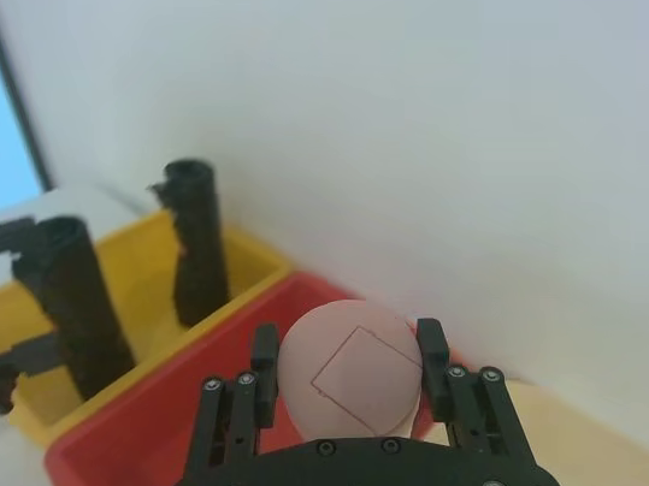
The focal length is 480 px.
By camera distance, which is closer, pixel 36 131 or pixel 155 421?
pixel 155 421

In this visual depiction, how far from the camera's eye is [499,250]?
0.998 ft

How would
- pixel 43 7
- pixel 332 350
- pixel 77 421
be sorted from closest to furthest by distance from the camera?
pixel 332 350, pixel 77 421, pixel 43 7

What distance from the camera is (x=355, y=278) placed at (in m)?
0.410

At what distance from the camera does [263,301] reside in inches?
15.96

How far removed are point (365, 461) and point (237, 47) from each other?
0.364 metres

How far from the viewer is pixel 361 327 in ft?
0.548

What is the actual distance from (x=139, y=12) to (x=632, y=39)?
42.9 cm

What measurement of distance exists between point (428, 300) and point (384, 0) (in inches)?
8.29

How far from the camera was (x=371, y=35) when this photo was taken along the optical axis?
1.000ft

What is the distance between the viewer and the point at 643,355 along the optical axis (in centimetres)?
26.7

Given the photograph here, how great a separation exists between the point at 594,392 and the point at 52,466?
13.44 inches

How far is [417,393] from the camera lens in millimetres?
155

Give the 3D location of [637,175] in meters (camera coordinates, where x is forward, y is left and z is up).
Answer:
(0.232, -0.156, 0.034)

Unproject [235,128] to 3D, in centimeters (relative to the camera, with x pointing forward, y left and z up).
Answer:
(44.1, 8.2, 10.7)

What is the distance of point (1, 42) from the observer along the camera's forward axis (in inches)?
29.18

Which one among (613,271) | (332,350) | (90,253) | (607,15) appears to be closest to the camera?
(332,350)

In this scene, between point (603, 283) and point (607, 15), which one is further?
point (603, 283)

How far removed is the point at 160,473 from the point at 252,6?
359 millimetres

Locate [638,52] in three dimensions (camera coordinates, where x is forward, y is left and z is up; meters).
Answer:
(0.213, -0.143, 0.087)

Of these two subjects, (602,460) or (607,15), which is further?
(602,460)

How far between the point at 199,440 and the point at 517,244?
232 mm

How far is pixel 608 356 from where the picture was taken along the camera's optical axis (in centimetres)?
28.2
